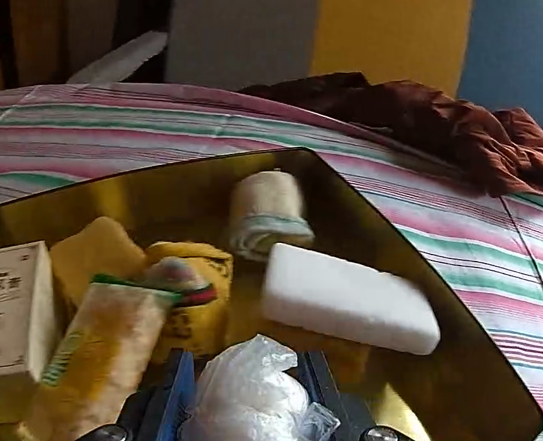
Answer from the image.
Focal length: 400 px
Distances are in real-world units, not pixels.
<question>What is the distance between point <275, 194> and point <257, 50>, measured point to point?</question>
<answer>76.8 centimetres</answer>
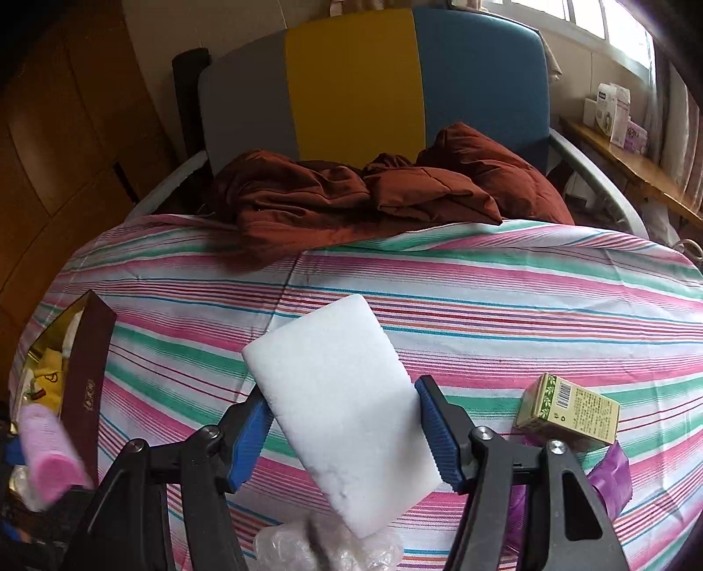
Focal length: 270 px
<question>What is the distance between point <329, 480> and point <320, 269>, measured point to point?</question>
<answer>18.4 centimetres</answer>
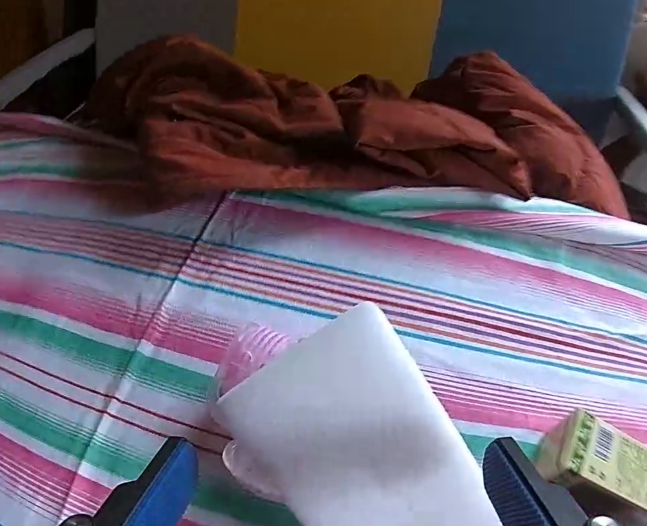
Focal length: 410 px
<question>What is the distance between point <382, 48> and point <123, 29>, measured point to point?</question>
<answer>57.6 centimetres</answer>
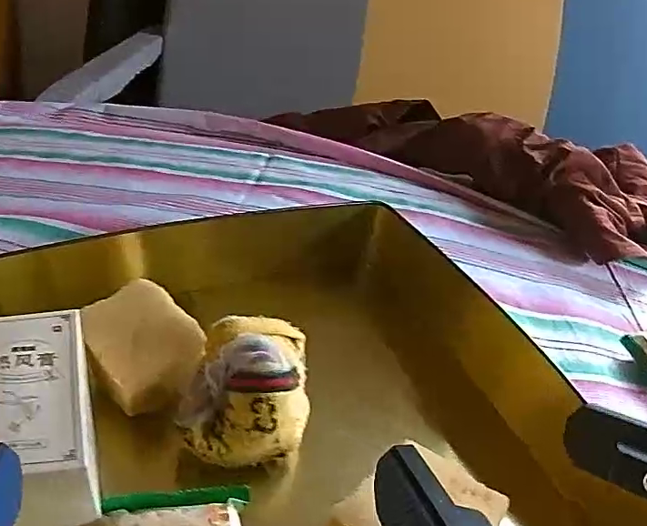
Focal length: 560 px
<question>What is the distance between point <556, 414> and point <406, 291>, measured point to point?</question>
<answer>13.6 centimetres</answer>
